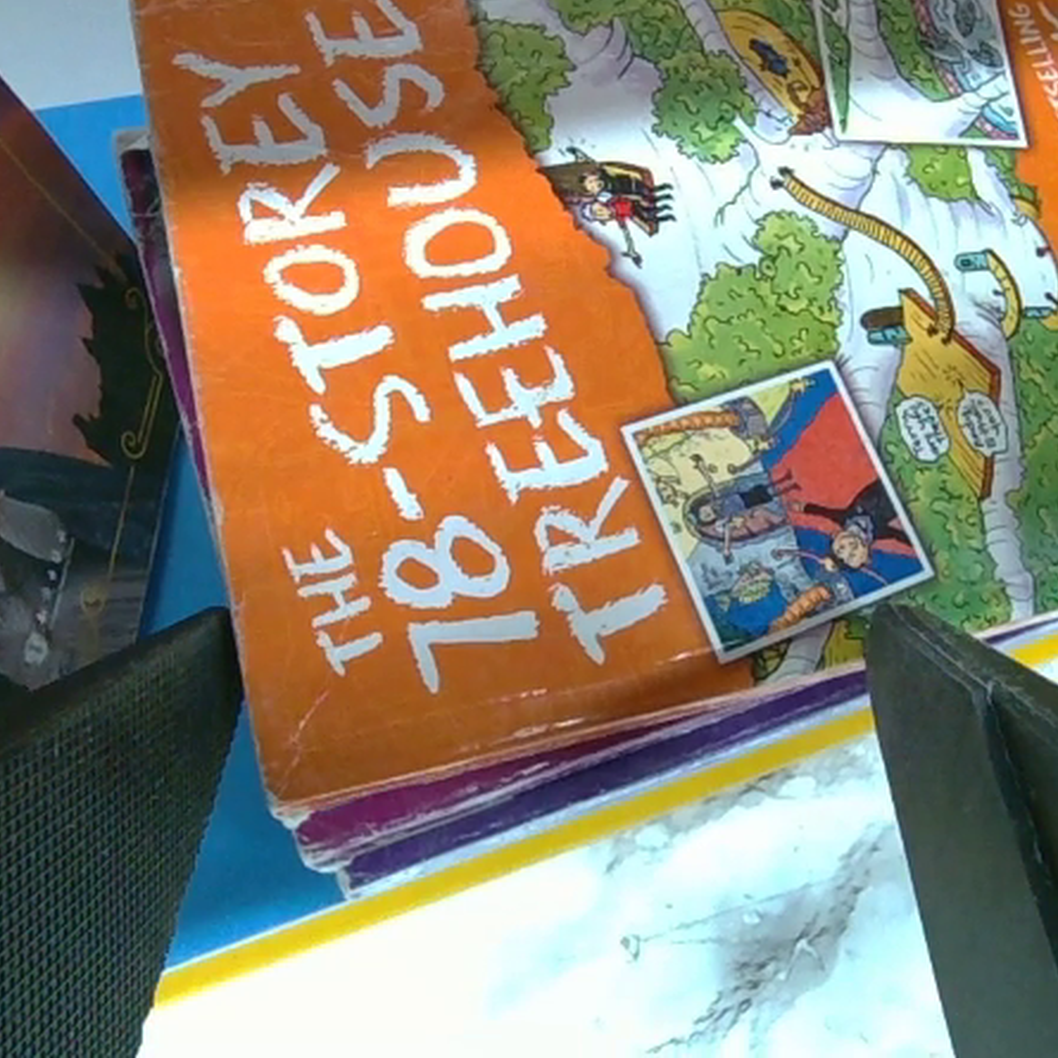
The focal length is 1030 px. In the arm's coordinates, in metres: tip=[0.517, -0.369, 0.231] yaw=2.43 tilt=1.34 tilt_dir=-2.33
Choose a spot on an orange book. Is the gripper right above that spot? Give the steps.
Orange book: at (747, 284)
Going straight down, the gripper lands at: (556, 628)
Gap right in the picture ≈ 0.028 m
Gap up in the picture ≈ 0.053 m
Picture right, in the arm's axes = (cos(yaw), sin(yaw)) = (cos(2.43), sin(2.43)) = (-0.757, 0.653)
Picture up, in the arm's axes = (-sin(yaw), cos(yaw)) = (-0.653, -0.757)
Move = gap right * picture right + gap up * picture up = 0.028 * (-0.757, 0.653) + 0.053 * (-0.653, -0.757) = (-0.056, -0.022) m
Goal = tip + move = (0.517, -0.369) + (-0.056, -0.022) = (0.461, -0.391) m
Distance to move = sqrt((-0.056)^2 + (-0.022)^2) = 0.060 m
Lined up (within 0.02 m)? 0.060 >= 0.02, so no
